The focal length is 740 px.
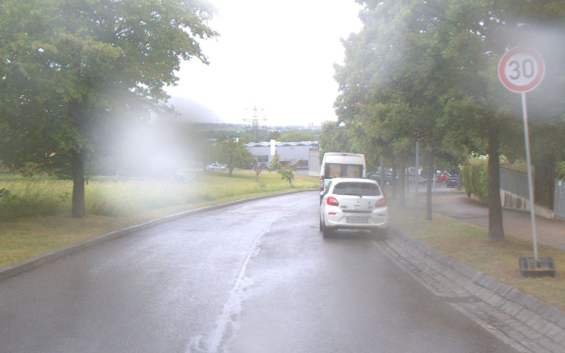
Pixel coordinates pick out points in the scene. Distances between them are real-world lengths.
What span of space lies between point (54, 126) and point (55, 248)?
572 centimetres

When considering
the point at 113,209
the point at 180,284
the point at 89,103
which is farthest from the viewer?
the point at 113,209

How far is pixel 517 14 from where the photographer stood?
11636 mm

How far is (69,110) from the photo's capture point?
58.0 feet

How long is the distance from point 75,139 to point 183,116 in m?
7.22

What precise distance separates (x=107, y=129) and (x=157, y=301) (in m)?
12.5

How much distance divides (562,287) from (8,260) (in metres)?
8.32

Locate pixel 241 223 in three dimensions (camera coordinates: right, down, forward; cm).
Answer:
(-128, 140, 2309)

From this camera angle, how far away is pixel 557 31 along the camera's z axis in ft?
35.1

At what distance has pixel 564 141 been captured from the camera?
11298 millimetres

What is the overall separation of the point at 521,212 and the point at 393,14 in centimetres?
1859

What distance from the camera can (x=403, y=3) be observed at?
41.5 ft

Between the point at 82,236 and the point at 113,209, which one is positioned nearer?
the point at 82,236

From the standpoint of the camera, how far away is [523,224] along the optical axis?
2277 centimetres

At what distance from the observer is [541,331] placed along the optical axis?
7589 mm

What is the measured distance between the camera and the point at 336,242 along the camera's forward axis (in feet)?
60.5

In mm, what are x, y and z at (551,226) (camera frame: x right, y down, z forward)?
(7791, 1368, 21794)

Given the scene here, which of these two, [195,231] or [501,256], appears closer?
[501,256]

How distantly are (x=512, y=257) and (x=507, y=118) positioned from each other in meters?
2.33

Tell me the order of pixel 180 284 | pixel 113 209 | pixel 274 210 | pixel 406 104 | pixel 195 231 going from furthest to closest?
pixel 274 210 → pixel 113 209 → pixel 195 231 → pixel 406 104 → pixel 180 284

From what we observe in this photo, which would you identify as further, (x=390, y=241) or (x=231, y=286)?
(x=390, y=241)

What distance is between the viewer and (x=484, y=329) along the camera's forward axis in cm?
763

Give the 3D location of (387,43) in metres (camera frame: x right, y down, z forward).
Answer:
(1.87, -2.25, 13.27)
